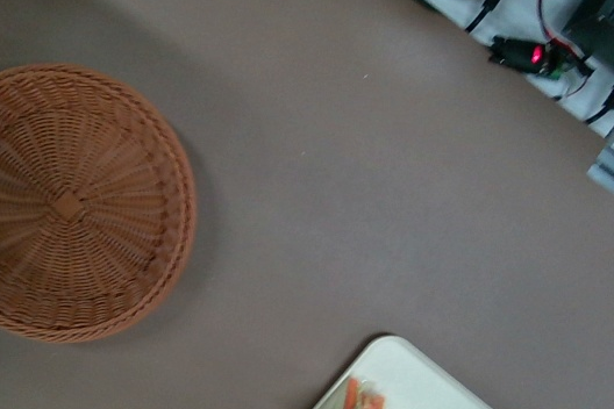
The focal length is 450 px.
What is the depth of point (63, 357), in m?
0.553
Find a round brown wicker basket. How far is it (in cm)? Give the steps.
Location: (57, 192)
Edges: (55, 65), (55, 341)
Span in the image = 341 − 65 = 276 px
Real span ≈ 28.9 cm
Distance from the camera = focal length × real span ÷ span in the image = 450 × 28.9 ÷ 276 = 47.1 cm
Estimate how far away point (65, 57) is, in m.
0.501
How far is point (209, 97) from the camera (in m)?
0.514
